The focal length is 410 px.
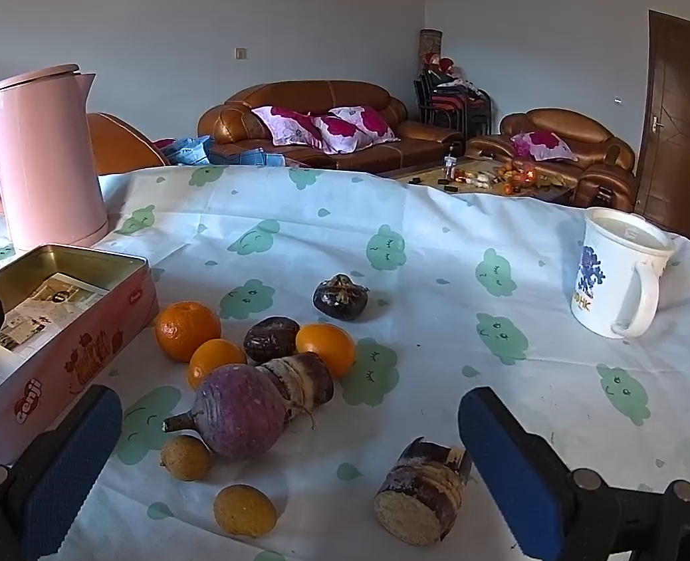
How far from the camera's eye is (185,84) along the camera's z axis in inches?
96.31

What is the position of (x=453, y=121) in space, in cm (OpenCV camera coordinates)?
(111.3, -156.2, 376.0)

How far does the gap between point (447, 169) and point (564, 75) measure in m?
2.65

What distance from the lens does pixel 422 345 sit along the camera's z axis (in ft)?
1.00

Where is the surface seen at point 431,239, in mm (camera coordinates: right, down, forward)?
(96, -44, 443)

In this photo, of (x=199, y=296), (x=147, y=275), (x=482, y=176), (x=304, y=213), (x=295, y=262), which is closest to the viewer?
(x=147, y=275)

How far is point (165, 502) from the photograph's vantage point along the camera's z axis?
0.17 meters

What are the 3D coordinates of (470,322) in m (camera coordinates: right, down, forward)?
(0.108, 0.035, 0.335)

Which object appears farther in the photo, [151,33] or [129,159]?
[151,33]

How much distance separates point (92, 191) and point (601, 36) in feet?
14.41

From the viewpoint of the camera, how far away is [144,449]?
20.0 centimetres

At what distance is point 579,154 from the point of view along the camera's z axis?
9.830ft

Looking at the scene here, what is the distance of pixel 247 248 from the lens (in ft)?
1.45

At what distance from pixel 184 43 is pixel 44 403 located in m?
2.87

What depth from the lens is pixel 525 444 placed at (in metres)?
0.08

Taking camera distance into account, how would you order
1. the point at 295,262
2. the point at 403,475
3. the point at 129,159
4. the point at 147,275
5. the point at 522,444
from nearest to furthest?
the point at 522,444 → the point at 403,475 → the point at 147,275 → the point at 295,262 → the point at 129,159

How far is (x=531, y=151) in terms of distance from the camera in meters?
3.04

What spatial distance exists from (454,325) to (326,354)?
0.418 feet

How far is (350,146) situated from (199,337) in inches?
103.30

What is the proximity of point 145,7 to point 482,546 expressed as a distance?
2.97m

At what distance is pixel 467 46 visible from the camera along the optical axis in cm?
385.5

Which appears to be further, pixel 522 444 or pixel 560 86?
pixel 560 86

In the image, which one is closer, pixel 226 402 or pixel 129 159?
pixel 226 402
